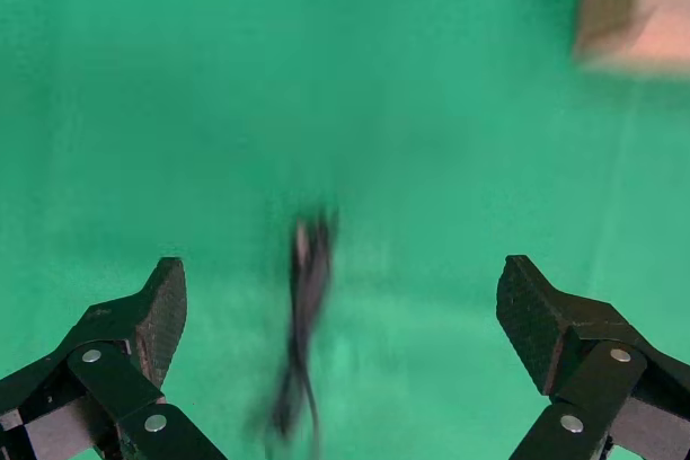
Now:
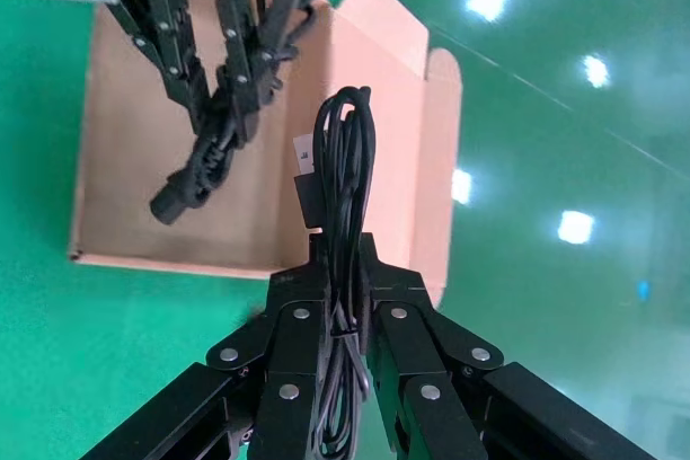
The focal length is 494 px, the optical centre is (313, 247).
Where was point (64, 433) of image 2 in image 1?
[556, 251]
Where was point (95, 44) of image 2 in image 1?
out of view
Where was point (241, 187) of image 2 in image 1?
out of view
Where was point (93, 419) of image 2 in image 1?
[583, 239]
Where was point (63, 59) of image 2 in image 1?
out of view
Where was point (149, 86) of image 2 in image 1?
out of view
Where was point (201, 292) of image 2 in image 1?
out of view
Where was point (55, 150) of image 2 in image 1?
out of view
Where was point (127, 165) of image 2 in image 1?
out of view
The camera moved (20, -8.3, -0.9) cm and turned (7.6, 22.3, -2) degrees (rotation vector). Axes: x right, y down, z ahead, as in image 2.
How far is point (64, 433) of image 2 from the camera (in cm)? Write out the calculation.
Same point in image 1: (556, 251)
Lens distortion: small
Without the rotation = (556, 251) rotated by (-7.6, -22.3, 2) degrees = (346, 319)
Shift in x = 346 - 64 = 282 px
Pixels from centre = 346 - 313 = 33 px
Depth = (focal length * move right - pixels from centre * move ahead) / shift = (494 * 20 - 33 * (-0.9)) / 282 = (9880 - (-29.7)) / 282 = 9909.7 / 282 = 35.1 cm
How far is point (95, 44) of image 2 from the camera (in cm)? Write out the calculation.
Same point in image 1: out of view, so can't triangulate
Depth by eye ≈ 34.9 cm
